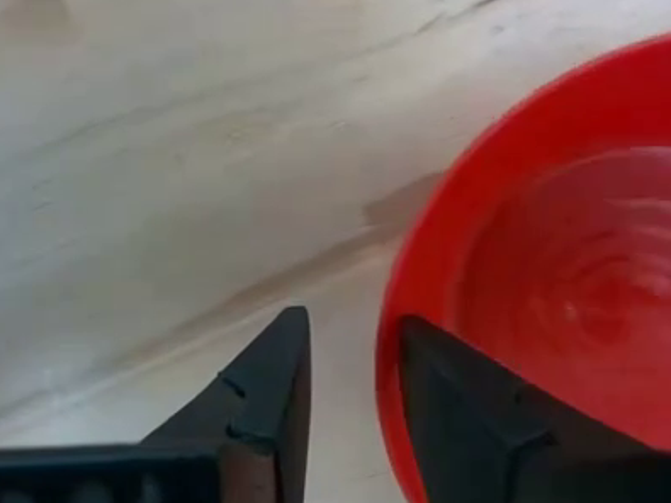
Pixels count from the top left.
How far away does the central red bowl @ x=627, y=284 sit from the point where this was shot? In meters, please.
~0.138 meters.
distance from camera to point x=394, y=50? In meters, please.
~0.136 meters.
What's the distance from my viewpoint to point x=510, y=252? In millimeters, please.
~136 millimeters.
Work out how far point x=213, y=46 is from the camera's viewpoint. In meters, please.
~0.135 meters.
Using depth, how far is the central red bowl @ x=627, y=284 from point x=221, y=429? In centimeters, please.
~11.5 centimeters.
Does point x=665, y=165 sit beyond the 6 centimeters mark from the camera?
Yes.
